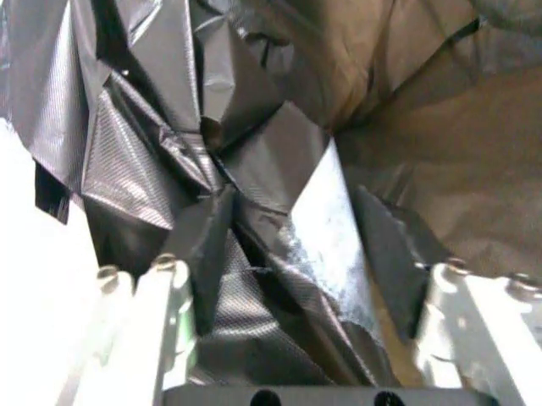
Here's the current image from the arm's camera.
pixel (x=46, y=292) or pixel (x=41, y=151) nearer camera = pixel (x=41, y=151)
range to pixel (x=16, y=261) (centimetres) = 24
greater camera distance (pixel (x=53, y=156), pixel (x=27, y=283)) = pixel (x=27, y=283)
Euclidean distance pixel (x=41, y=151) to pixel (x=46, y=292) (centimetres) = 14
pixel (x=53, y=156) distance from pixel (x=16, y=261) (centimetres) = 12
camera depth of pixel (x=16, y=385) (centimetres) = 26
